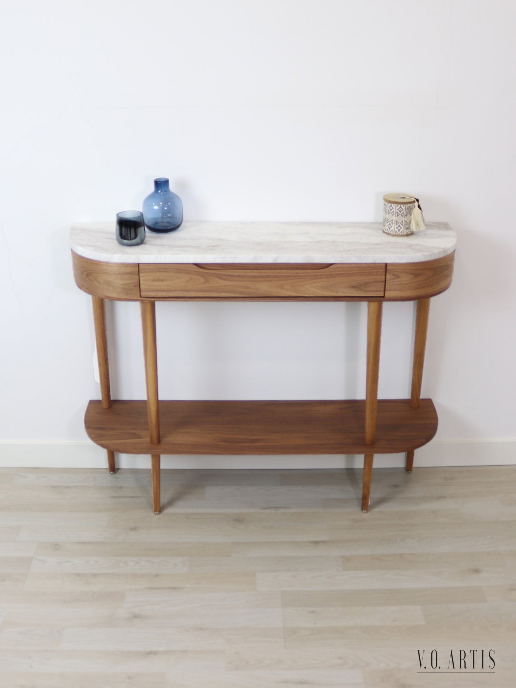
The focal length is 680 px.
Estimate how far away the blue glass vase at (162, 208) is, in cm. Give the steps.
Endpoints: (162, 177), (162, 232)
Real size ~ 17.7 cm
Size in pixels = 232 - 177 = 55 px
Depth = focal length * real size / size in pixels = 680 * 17.7 / 55 = 218.8 cm
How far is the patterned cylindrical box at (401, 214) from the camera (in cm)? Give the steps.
Endpoints: (399, 193), (399, 236)
Real size ~ 13.4 cm
Size in pixels = 236 - 193 = 43 px
Depth = focal length * real size / size in pixels = 680 * 13.4 / 43 = 211.9 cm
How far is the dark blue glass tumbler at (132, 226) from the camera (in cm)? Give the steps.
Endpoints: (130, 210), (130, 246)
Real size ~ 10.9 cm
Size in pixels = 246 - 210 = 36 px
Depth = focal length * real size / size in pixels = 680 * 10.9 / 36 = 205.9 cm
